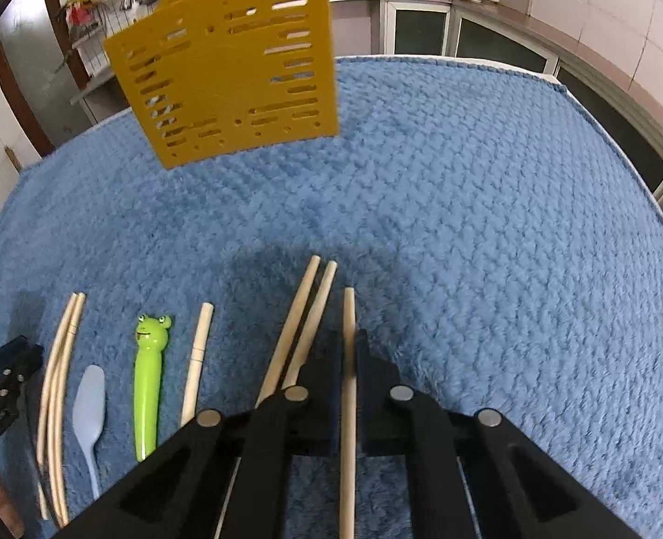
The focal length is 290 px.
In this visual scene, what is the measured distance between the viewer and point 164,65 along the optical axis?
0.411ft

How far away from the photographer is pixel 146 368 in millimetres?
117

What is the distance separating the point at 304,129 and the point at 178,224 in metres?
0.113

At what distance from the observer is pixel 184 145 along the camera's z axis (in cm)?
18.7

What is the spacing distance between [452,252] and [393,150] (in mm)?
89

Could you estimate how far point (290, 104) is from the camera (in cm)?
17.3

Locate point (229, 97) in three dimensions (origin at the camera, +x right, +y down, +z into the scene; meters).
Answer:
(-0.071, -0.116, 0.159)

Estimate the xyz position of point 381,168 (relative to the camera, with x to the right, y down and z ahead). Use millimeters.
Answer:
(32, -66, 177)

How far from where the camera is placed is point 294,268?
0.484ft

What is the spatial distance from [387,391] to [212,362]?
0.301 feet

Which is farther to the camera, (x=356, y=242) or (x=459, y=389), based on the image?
(x=356, y=242)

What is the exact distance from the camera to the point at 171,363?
5.02 inches

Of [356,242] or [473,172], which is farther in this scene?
[473,172]

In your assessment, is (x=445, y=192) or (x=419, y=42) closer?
(x=445, y=192)

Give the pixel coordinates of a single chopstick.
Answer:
[348,377]

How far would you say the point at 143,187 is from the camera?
0.196m

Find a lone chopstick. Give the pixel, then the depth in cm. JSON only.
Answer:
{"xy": [198, 358], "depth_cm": 12.4}

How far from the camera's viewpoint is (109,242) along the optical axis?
0.563 feet

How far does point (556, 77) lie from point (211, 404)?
1.042 meters
